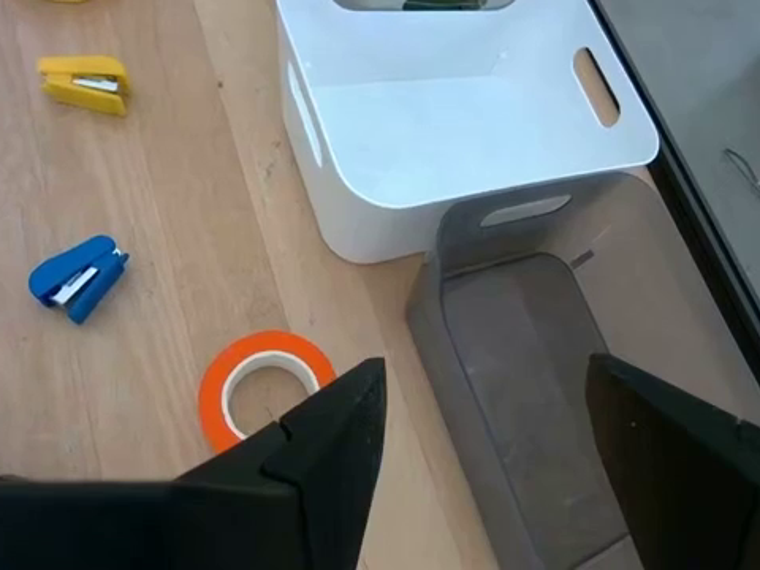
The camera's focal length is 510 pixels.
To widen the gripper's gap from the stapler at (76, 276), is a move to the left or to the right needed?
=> Right.
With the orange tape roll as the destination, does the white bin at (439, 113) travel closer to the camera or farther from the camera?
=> Closer.
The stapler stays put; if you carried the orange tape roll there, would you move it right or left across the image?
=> Left.
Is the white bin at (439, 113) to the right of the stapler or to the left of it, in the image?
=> Right.
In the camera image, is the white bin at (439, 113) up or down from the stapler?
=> Up.
